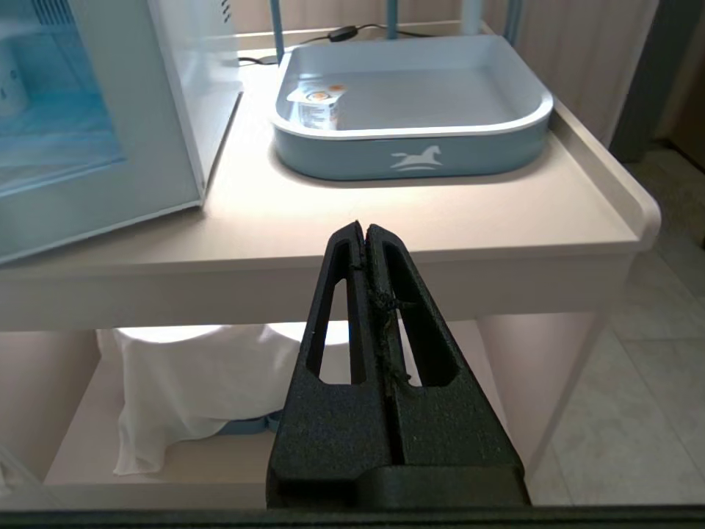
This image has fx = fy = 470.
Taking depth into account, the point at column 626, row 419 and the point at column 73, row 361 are 53.6 inches apart.
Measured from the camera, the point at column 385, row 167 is 21.5 inches away.
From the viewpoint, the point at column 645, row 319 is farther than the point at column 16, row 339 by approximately 32.3 inches.
